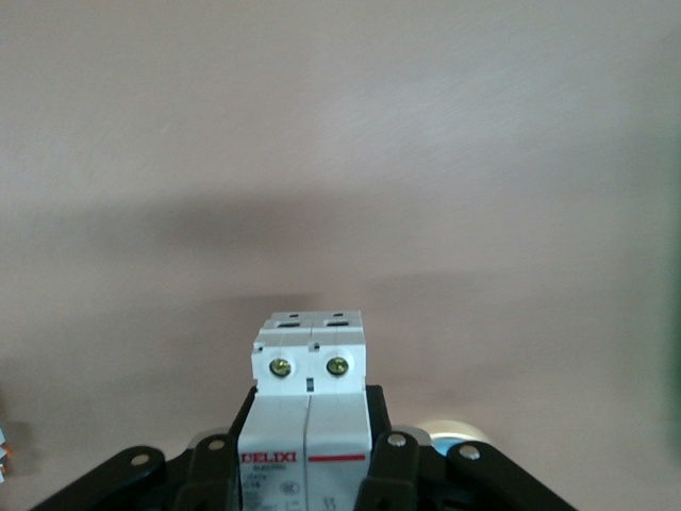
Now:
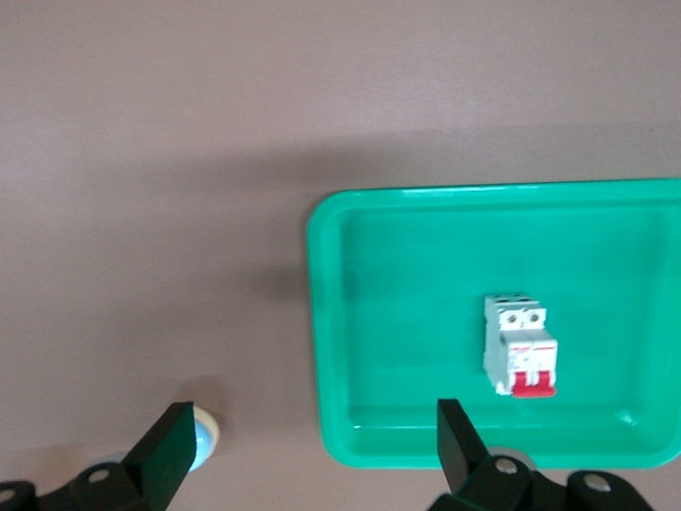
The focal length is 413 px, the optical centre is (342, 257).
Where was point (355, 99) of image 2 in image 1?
out of view
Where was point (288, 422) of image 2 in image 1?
[607, 436]
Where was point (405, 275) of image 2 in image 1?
out of view
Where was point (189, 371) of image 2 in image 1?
[452, 358]
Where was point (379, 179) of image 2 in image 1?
out of view
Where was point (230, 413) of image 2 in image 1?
[510, 428]
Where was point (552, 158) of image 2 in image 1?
out of view
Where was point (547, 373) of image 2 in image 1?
out of view
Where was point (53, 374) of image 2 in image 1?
[206, 380]
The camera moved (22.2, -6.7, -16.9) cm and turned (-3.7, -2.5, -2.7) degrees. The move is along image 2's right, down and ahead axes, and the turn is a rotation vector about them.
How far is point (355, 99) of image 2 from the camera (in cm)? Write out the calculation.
In image 1: out of view, so can't triangulate
Depth ≈ 33.0 cm
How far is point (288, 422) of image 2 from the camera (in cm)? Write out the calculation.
In image 1: (607, 436)
Lens distortion: small
Without the rotation = (607, 436) rotated by (3.7, 2.5, 2.7) degrees = (617, 422)
Shift in x = 617 - 288 = 329 px
Pixels from centre = 617 - 342 = 275 px
Depth = (focal length * move right - pixels from centre * move ahead) / shift = (413 * 22.2 - 275 * (-16.9)) / 329 = (9168.6 - (-4647.5)) / 329 = 13816.1 / 329 = 42.0 cm
